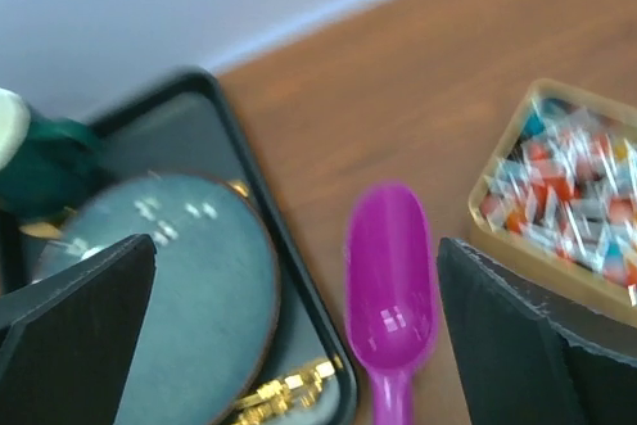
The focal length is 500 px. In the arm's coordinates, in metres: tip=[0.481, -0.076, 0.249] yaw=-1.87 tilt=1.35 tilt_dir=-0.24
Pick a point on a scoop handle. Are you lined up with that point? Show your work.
Scoop handle: pixel (389, 388)
Going straight down, the gripper lands at: (387, 350)
Offset right in the picture ≈ 0.001 m
Offset up in the picture ≈ -0.024 m
Picture right, in the arm's axes = (cos(yaw), sin(yaw)) = (cos(-1.87), sin(-1.87)) = (-0.295, -0.956)
Picture up, in the arm's axes = (-sin(yaw), cos(yaw)) = (0.956, -0.295)
Move = offset right × picture right + offset up × picture up = 0.001 × (-0.295, -0.956) + (-0.024) × (0.956, -0.295) = (-0.023, 0.006) m
New position = tip + move = (0.481, -0.076) + (-0.023, 0.006) = (0.458, -0.070) m
Length of the move = √((-0.023)² + 0.006²) = 0.024 m
Lined up (within 0.02 m)? 0.024 ≥ 0.02, so no
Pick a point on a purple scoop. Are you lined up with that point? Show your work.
Purple scoop: pixel (393, 311)
Going straight down, the gripper lands at: (387, 350)
Offset right in the picture ≈ 0.004 m
Offset up in the picture ≈ 0.026 m
Picture right, in the arm's axes = (cos(yaw), sin(yaw)) = (cos(-1.87), sin(-1.87)) = (-0.295, -0.956)
Picture up, in the arm's axes = (-sin(yaw), cos(yaw)) = (0.956, -0.295)
Move = offset right × picture right + offset up × picture up = 0.004 × (-0.295, -0.956) + 0.026 × (0.956, -0.295) = (0.024, -0.011) m
New position = tip + move = (0.481, -0.076) + (0.024, -0.011) = (0.505, -0.087) m
Length of the move = √(0.024² + (-0.011)²) = 0.026 m
Lined up (within 0.02 m)? 0.026 ≥ 0.02, so no
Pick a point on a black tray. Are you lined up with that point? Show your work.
Black tray: pixel (179, 127)
Going straight down, the gripper lands at: (387, 350)
Offset right in the picture ≈ -0.184 m
Offset up in the picture ≈ 0.208 m
Picture right, in the arm's axes = (cos(yaw), sin(yaw)) = (cos(-1.87), sin(-1.87)) = (-0.295, -0.956)
Picture up, in the arm's axes = (-sin(yaw), cos(yaw)) = (0.956, -0.295)
Move = offset right × picture right + offset up × picture up = -0.184 × (-0.295, -0.956) + 0.208 × (0.956, -0.295) = (0.253, 0.115) m
New position = tip + move = (0.481, -0.076) + (0.253, 0.115) = (0.734, 0.039) m
Length of the move = √(0.253² + 0.115²) = 0.278 m
Lined up (within 0.02 m)? 0.278 ≥ 0.02, so no
